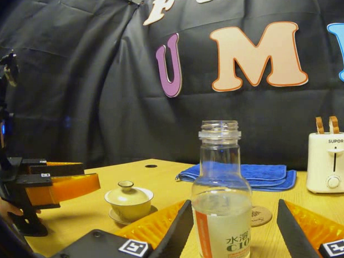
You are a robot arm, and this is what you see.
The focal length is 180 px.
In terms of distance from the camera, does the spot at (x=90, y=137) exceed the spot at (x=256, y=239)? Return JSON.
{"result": true}
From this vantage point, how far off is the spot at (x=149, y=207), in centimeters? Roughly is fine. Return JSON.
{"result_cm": 30}
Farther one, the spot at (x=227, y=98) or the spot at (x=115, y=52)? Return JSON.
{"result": "spot at (x=115, y=52)"}
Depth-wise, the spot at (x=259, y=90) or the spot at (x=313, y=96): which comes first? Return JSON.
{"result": "spot at (x=313, y=96)"}
